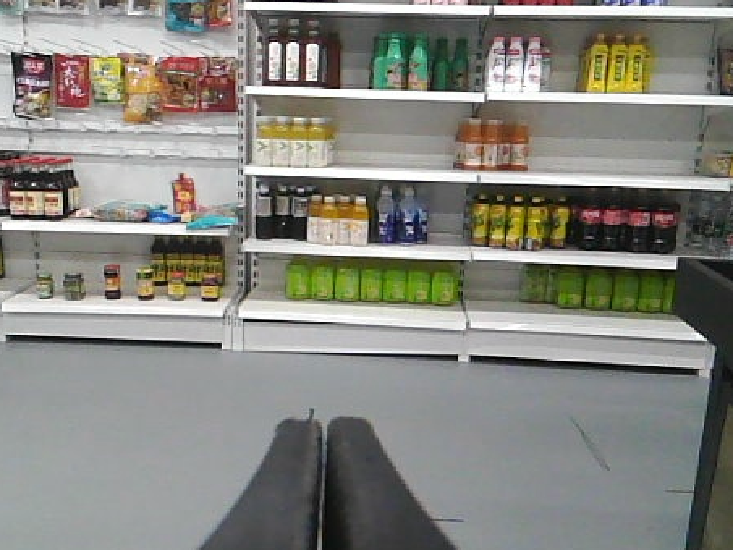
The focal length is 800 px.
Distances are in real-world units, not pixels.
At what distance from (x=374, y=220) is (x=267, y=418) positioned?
3.349ft

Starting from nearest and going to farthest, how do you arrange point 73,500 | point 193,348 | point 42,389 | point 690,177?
point 73,500 → point 42,389 → point 193,348 → point 690,177

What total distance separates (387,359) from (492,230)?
647 mm

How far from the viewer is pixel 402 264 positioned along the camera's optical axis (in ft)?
10.532

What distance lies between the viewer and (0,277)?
10.187 ft

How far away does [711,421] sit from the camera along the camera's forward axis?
1453 millimetres

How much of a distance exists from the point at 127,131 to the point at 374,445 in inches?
122.62

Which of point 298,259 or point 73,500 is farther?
point 298,259

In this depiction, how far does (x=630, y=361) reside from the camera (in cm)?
307.7

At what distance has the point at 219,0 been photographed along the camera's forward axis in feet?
10.363

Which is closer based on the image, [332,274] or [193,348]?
[193,348]

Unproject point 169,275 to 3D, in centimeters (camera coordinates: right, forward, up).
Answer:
(-74.2, 297.4, -0.3)

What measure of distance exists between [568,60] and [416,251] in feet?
3.139

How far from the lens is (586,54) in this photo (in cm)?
301.4

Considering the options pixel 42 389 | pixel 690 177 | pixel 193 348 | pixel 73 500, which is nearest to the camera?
pixel 73 500

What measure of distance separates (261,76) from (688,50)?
163.3cm

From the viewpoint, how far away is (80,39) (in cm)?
298.8

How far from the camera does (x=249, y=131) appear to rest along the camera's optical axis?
291.7cm

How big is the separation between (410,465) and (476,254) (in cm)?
106.9

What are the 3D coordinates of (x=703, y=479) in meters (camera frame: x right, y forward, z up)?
(0.598, 1.477, -0.366)

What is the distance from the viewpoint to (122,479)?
2.071 metres

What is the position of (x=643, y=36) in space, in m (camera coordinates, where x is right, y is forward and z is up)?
(1.037, 3.107, 0.900)
